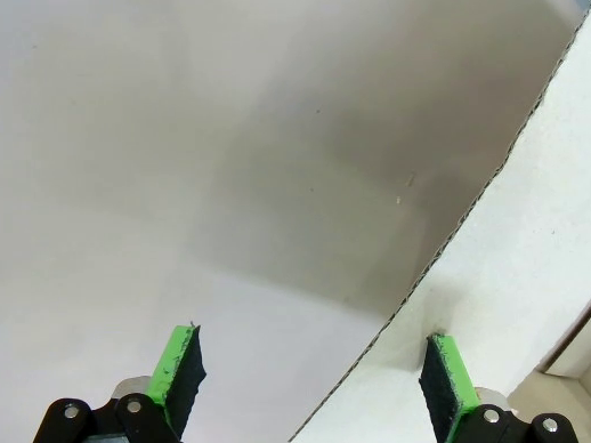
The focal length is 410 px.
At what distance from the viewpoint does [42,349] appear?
0.805 feet

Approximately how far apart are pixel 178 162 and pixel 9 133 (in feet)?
0.316

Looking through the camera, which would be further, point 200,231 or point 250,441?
point 250,441

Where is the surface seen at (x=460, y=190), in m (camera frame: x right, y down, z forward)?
(0.107, -0.021, 0.255)

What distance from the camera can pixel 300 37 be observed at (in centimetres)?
19.3

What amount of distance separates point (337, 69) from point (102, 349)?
23.4 cm

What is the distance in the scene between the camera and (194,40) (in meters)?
0.184

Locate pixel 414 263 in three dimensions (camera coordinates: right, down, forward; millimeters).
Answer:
(82, 28, 275)

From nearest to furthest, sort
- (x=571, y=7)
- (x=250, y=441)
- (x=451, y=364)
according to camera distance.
(x=451, y=364)
(x=571, y=7)
(x=250, y=441)

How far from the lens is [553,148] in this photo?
0.106 meters

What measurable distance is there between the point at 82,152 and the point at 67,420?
15.0 cm

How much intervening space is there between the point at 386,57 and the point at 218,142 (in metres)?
0.100

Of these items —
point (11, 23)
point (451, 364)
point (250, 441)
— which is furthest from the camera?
point (250, 441)

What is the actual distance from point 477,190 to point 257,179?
146 millimetres

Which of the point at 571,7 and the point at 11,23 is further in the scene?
the point at 571,7

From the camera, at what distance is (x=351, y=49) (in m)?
0.201

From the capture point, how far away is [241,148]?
0.704 ft

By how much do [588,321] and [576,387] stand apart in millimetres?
100

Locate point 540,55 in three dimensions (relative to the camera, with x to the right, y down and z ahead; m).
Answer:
(0.158, -0.108, 0.220)

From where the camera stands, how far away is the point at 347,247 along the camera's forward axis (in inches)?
10.10

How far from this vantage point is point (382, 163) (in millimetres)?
235

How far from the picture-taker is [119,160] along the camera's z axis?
0.664ft
